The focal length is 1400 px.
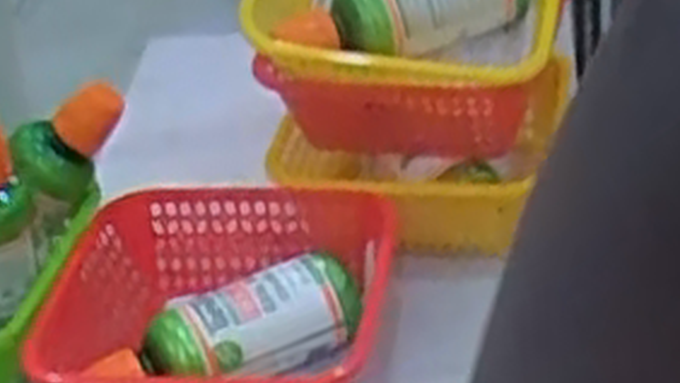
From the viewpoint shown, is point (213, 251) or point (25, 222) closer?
point (25, 222)

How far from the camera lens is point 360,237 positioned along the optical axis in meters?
1.06

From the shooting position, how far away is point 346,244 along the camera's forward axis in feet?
3.47

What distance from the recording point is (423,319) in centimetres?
101.2

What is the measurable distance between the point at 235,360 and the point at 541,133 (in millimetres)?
348

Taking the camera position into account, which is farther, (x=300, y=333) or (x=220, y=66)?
(x=220, y=66)

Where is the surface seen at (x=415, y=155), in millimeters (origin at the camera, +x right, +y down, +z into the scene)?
(61, -29, 1120)

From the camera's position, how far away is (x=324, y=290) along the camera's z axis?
3.192 ft

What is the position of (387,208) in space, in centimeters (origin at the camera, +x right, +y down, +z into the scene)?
(3.5, 1.2, 102.8)

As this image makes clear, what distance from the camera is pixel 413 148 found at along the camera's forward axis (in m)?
1.11

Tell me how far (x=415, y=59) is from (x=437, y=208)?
0.11m

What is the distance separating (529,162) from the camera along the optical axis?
3.667 ft

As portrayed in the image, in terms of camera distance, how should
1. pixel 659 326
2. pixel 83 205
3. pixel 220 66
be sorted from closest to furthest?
pixel 659 326 < pixel 83 205 < pixel 220 66

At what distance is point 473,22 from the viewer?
1.09 m

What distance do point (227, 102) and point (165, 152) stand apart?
7.6 centimetres

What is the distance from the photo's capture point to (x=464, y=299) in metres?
1.02

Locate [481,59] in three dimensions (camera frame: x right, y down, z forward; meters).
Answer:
(0.108, -0.102, 1.069)

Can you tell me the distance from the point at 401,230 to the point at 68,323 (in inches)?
9.78

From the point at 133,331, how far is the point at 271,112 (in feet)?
1.18

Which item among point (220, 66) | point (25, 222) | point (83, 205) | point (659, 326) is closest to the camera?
point (659, 326)

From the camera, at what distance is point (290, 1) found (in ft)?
3.77

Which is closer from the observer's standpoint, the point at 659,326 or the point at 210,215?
the point at 659,326

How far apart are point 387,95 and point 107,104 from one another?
20.9 cm
